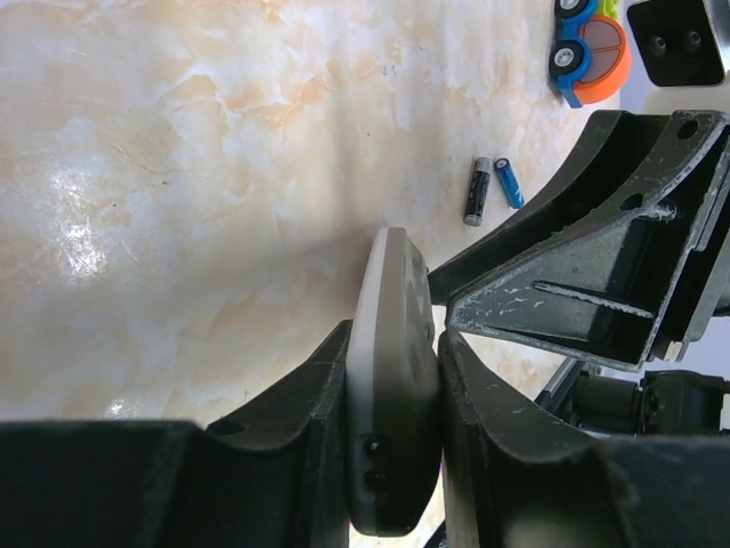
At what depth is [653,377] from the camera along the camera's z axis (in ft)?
1.589

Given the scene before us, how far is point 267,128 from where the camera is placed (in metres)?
0.170

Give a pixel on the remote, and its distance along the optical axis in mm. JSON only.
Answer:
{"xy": [396, 287], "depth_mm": 138}

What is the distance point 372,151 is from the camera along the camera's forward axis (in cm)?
21.7

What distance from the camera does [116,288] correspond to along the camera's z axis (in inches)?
5.27

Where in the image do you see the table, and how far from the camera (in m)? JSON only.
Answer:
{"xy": [132, 172], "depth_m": 0.135}

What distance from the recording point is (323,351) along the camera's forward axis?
4.72 inches

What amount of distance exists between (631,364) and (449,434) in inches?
4.92

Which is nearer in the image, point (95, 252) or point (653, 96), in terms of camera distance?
point (95, 252)

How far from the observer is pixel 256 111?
0.541ft

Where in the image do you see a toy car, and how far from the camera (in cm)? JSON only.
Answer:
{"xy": [587, 51], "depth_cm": 38.5}

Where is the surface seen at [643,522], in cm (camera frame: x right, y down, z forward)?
(1.7, 1.5, 2.9)

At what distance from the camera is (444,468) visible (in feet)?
0.351

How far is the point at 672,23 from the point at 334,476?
0.712 feet

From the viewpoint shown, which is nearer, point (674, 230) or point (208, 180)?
point (208, 180)

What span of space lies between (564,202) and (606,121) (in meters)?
0.042

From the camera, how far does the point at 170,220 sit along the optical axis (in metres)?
0.145

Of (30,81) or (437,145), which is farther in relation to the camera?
(437,145)

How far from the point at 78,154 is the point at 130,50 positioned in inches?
1.23

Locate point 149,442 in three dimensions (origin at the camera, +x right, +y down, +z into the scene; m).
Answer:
(-0.015, 0.011, 0.034)
